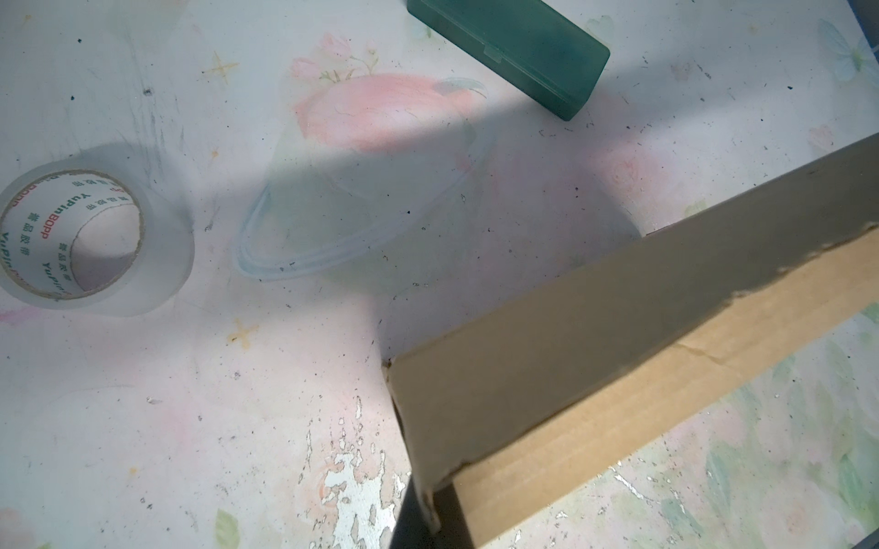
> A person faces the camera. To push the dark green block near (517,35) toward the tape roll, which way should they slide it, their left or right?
right
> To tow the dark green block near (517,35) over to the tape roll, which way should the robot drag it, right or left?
left
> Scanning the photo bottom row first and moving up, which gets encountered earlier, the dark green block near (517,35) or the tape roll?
the tape roll
